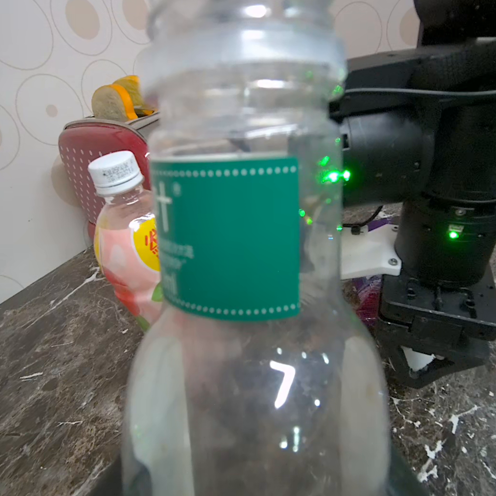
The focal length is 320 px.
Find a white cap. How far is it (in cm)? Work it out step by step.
Position in the image: (115, 171)
Edges: (93, 181), (138, 166)
Size in pixels = √((138 − 93)² + (181 − 166)²) = 47 px
Physical size ≈ 2.9 cm
Distance = focal length × physical size ÷ size in pixels = 320 × 2.9 ÷ 47 = 19.7 cm
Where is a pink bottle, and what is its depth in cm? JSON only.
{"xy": [127, 252], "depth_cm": 21.4}
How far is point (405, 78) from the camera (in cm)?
14.4
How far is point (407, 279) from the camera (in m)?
0.216
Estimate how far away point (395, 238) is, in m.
0.241
